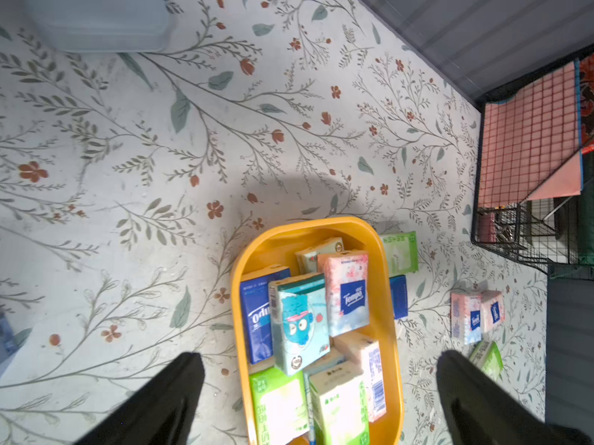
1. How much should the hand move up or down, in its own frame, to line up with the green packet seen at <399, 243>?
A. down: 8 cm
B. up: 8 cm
A.
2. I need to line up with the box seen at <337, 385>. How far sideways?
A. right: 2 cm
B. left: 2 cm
A.
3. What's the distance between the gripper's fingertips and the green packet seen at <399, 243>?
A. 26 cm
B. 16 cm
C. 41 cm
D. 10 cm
A.
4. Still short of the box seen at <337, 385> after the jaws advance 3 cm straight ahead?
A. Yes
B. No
A.
